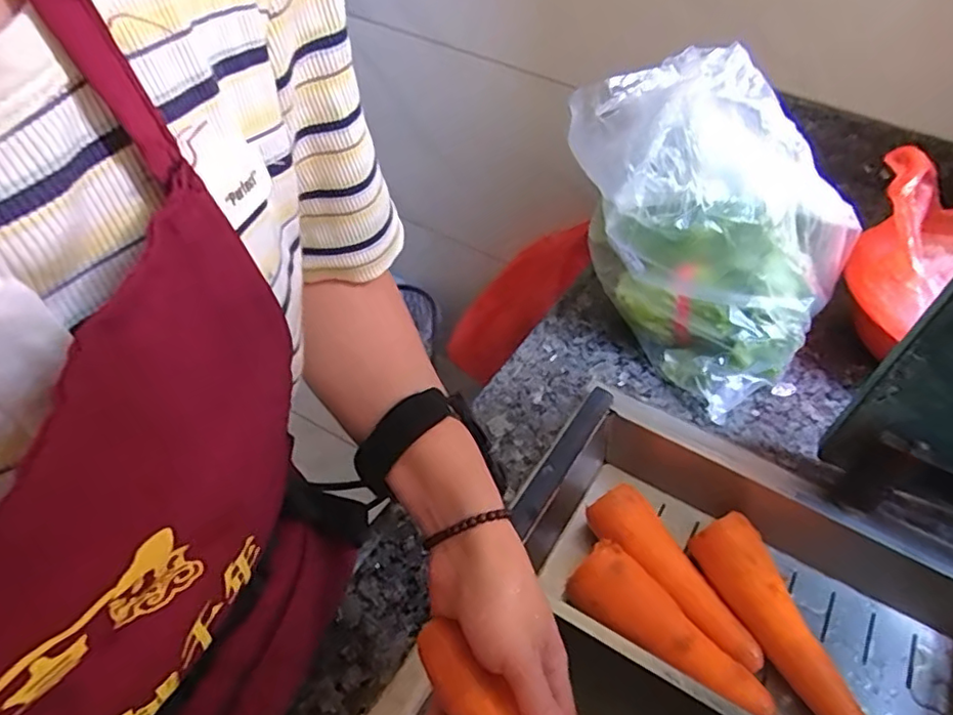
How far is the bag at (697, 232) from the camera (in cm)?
51.2
